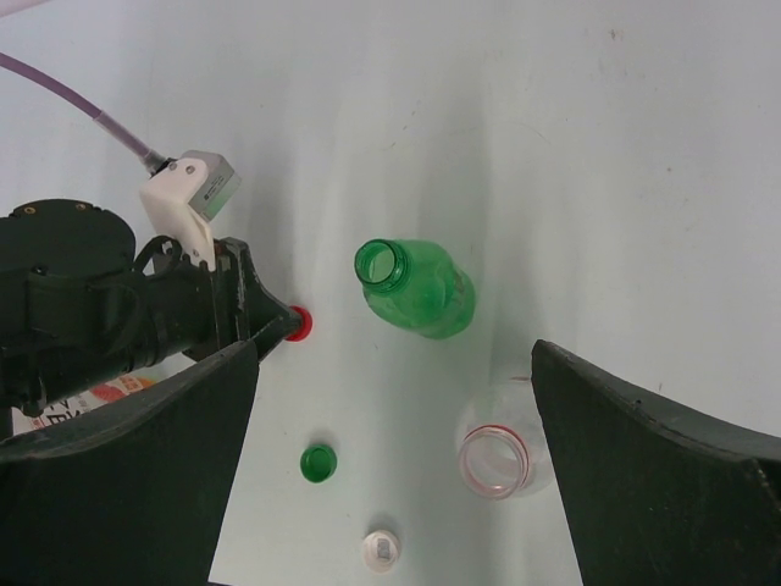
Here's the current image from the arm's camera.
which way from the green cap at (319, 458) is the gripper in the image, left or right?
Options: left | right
right
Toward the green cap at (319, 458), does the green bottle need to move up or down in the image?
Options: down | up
down
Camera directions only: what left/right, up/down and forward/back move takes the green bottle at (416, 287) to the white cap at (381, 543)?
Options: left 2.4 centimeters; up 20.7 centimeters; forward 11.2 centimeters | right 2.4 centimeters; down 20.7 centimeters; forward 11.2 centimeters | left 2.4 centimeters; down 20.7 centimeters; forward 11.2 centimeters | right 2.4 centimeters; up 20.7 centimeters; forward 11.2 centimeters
left 2.4 centimeters; down 20.7 centimeters; forward 11.2 centimeters
